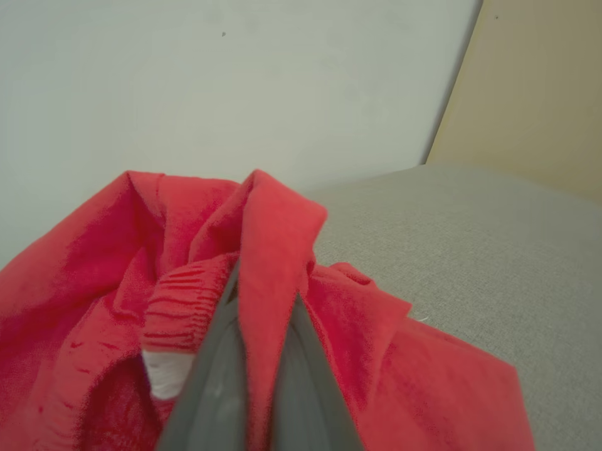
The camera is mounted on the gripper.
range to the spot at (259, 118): 50.5 cm.
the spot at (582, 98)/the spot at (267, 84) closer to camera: The spot at (267, 84).
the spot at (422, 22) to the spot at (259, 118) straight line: 41.4 cm.
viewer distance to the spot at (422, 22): 65.3 cm.
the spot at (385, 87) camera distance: 67.7 cm.
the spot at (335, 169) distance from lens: 69.7 cm.
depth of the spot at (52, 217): 34.4 cm.
